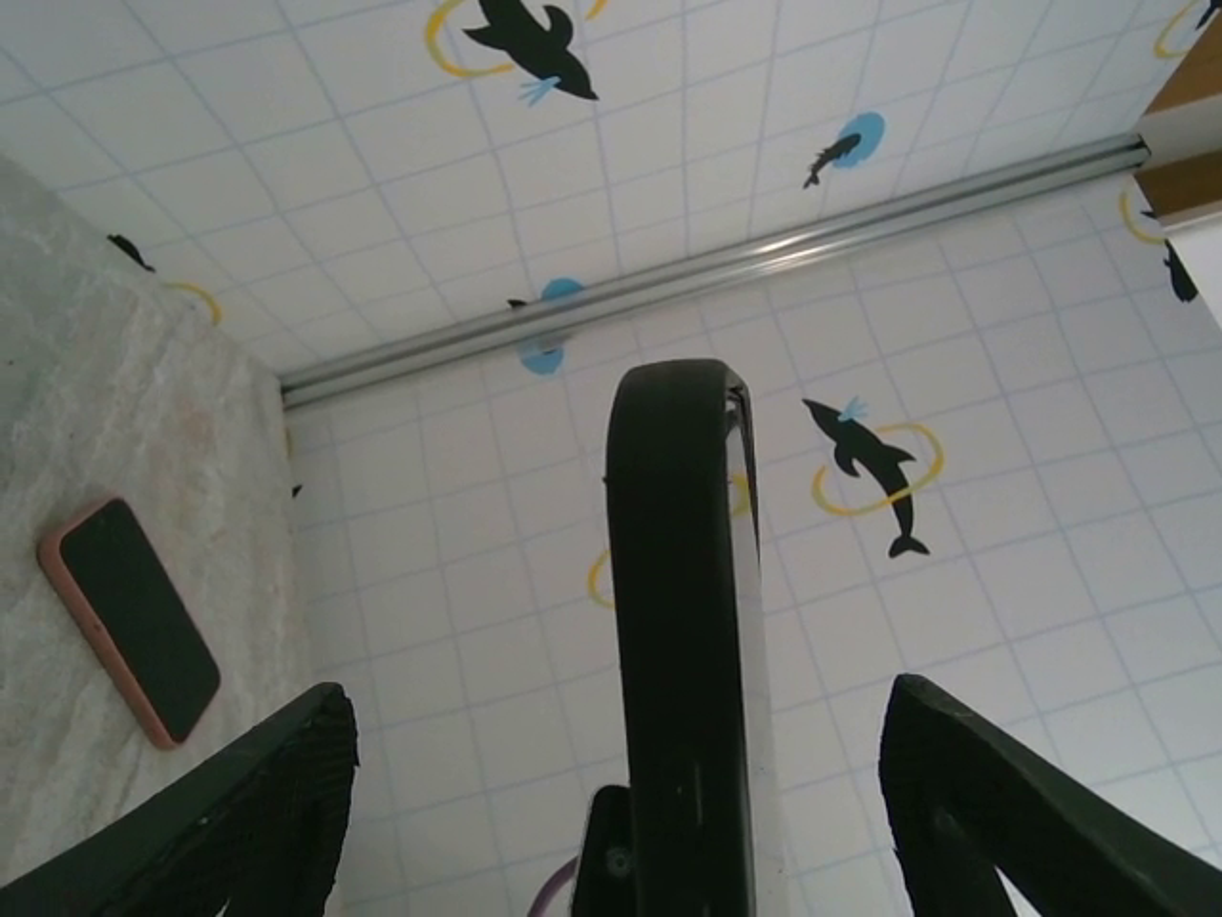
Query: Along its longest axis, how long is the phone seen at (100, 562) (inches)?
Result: 5.7in.
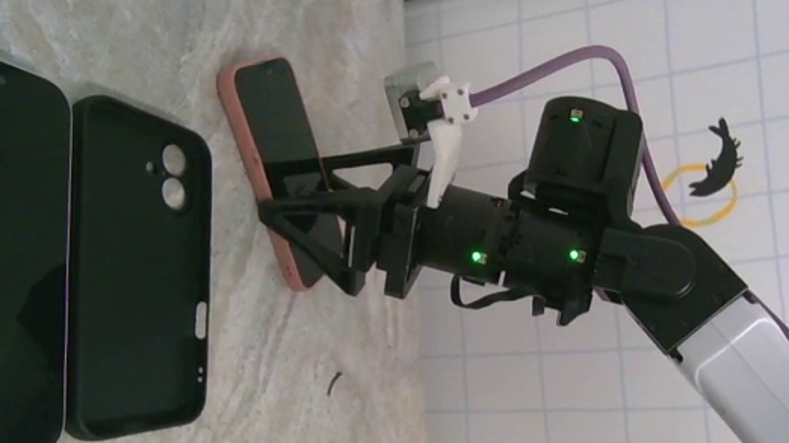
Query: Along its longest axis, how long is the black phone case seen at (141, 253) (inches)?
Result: 5.9in.
